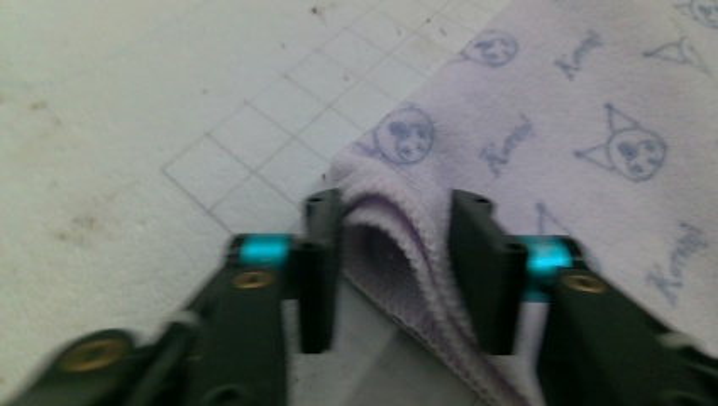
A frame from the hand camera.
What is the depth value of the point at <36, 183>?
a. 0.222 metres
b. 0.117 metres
b.
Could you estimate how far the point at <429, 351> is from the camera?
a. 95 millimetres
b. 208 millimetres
a.
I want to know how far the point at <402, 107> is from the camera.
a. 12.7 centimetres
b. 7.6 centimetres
a.
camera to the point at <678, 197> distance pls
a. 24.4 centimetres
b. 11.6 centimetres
b.
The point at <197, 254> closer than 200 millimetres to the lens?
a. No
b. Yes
b.
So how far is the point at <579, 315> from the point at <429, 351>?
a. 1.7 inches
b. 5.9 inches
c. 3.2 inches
a.
